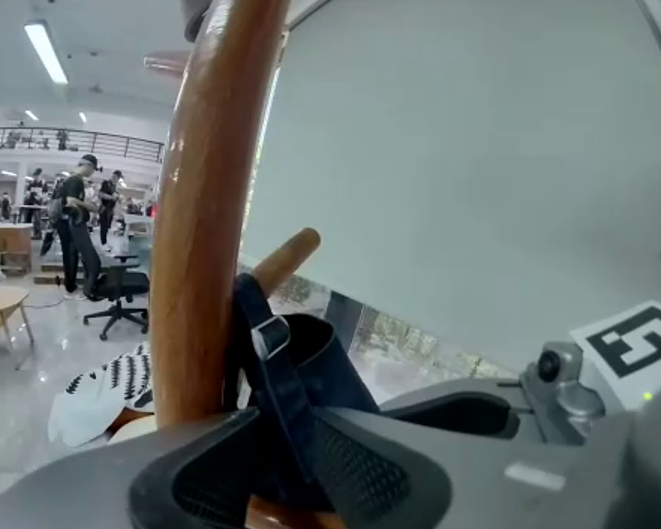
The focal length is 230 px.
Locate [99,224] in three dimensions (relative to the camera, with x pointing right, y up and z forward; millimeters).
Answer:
(-3869, 870, 2683)

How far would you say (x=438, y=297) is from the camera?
543 mm

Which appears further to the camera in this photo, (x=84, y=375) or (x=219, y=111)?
(x=84, y=375)

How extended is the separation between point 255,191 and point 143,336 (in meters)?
1.54

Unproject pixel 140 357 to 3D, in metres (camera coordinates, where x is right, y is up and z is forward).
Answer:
(-0.831, -0.398, 0.722)

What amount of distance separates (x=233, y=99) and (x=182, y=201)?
4.2 centimetres

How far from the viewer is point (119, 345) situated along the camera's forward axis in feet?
3.96

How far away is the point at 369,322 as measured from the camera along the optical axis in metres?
0.91

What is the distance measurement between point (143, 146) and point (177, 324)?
5.65 metres

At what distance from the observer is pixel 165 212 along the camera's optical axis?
6.9 cm

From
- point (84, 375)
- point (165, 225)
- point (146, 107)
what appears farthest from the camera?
point (146, 107)

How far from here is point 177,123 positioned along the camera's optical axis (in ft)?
0.21

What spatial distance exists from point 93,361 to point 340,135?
6.629ft

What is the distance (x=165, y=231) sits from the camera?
6.1cm

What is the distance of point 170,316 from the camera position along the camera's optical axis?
63 mm

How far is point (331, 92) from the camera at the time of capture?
875mm

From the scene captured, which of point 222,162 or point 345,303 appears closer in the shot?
point 222,162

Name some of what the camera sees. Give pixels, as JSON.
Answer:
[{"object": "wooden peg", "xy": [296, 525]}]
